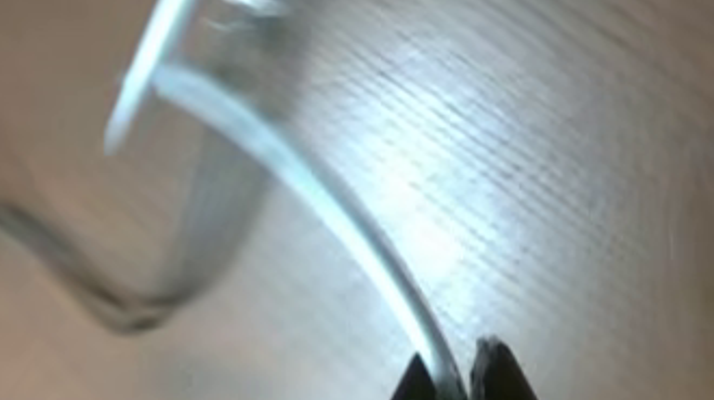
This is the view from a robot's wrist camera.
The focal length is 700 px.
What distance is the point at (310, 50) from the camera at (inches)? 7.6
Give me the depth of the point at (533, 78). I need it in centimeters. 16.6
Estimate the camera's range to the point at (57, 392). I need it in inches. 12.4
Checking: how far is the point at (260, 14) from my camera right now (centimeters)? 19.6
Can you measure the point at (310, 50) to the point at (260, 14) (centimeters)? 1.8
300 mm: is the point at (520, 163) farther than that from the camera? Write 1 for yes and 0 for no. 0
